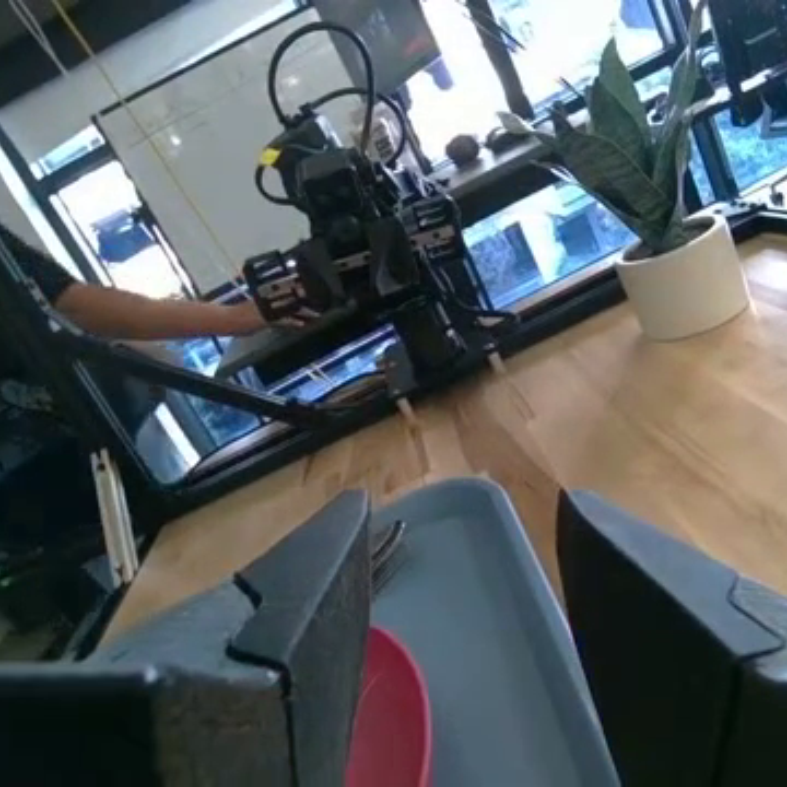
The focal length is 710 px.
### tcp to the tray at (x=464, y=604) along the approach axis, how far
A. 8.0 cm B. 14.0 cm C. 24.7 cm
C. 24.7 cm

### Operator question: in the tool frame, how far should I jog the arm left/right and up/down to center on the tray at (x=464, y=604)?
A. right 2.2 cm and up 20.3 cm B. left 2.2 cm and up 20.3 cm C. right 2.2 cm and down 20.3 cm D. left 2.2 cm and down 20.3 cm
C. right 2.2 cm and down 20.3 cm

